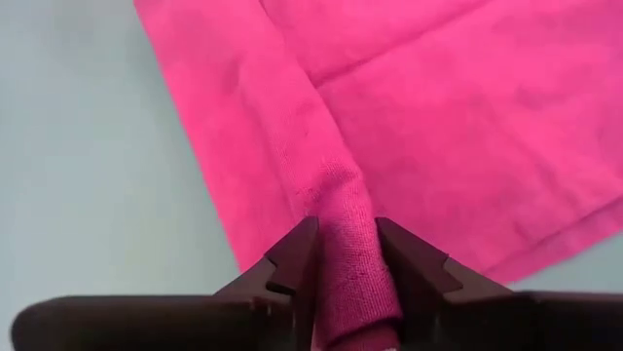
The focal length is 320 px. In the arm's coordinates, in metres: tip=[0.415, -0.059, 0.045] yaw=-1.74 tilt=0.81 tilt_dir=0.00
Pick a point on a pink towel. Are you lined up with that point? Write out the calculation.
Pink towel: at (422, 112)
Spot straight below the gripper: (344, 230)
Gap right in the picture ≈ 0.040 m
Gap up in the picture ≈ 0.069 m
Picture right, in the arm's axes = (cos(yaw), sin(yaw)) = (cos(-1.74), sin(-1.74)) = (-0.168, -0.986)
Picture up, in the arm's axes = (-sin(yaw), cos(yaw)) = (0.986, -0.168)
Move = gap right × picture right + gap up × picture up = 0.040 × (-0.168, -0.986) + 0.069 × (0.986, -0.168) = (0.061, -0.051) m
Goal = tip + move = (0.415, -0.059) + (0.061, -0.051) = (0.476, -0.110) m
Length of the move = √(0.061² + (-0.051)²) = 0.080 m
Lined up (within 0.02 m)? 0.080 ≥ 0.02, so no
